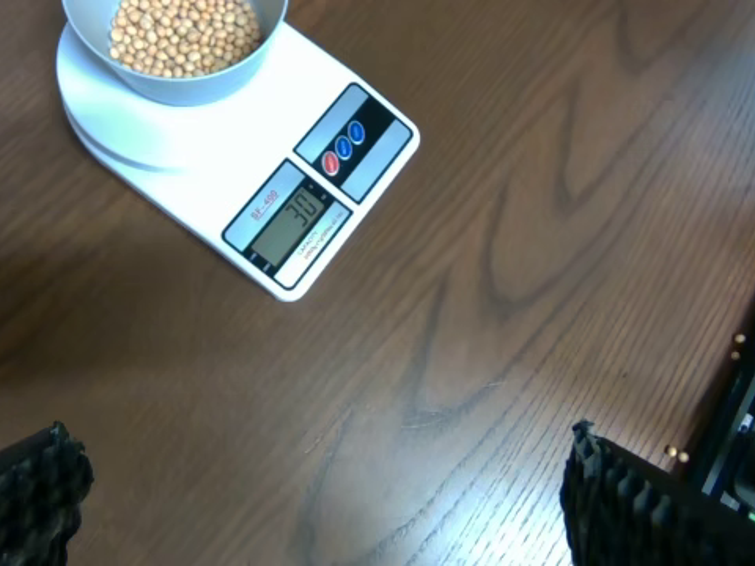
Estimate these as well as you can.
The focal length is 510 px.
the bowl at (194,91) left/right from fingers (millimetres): left 73
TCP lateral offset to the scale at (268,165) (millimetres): left 38
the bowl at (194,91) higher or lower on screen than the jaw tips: higher
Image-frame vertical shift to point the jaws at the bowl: up
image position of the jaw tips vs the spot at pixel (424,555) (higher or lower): higher
